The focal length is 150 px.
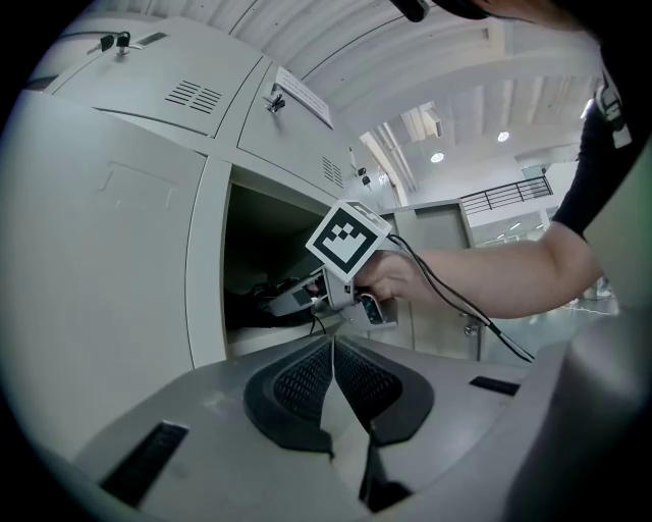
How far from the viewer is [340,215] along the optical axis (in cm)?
15.8

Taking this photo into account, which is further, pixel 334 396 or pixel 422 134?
pixel 422 134

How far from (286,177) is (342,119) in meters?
0.519

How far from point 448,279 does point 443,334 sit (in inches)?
6.95

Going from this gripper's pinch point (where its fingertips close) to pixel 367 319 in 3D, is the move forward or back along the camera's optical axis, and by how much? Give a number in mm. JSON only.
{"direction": "forward", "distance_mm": 80}

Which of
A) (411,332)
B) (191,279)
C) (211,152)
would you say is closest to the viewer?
(191,279)

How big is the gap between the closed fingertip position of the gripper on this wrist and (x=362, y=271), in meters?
0.090

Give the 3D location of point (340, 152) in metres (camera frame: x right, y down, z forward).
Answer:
(0.036, -0.306, 0.382)

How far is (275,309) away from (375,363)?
0.191m

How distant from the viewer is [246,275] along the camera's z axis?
0.516 m

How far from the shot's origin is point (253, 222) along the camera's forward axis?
0.324m

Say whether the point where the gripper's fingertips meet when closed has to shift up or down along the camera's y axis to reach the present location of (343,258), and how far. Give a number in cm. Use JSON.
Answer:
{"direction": "up", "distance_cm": 5.6}

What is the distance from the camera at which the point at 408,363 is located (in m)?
0.060

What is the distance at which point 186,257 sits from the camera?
0.104 m

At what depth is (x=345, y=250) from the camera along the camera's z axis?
0.160 metres

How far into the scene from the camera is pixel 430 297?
167 mm

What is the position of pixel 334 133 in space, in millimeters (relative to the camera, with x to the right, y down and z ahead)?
(20, -384, 385)

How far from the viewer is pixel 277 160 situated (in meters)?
0.202

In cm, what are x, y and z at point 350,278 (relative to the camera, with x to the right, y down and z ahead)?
(2.4, 1.9, 16.0)

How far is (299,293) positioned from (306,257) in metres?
0.248

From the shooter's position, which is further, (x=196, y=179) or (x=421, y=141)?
(x=421, y=141)

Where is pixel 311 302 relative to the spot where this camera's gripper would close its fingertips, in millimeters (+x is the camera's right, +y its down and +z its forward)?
(-30, 1, 88)

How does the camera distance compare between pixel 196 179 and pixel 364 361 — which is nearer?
pixel 364 361

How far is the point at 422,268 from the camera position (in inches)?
6.27

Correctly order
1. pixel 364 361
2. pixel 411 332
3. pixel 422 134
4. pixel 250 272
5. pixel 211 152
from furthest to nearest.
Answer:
pixel 422 134 > pixel 250 272 > pixel 411 332 > pixel 211 152 > pixel 364 361

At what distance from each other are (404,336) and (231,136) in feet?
1.429

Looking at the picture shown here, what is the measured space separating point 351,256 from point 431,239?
22.8cm
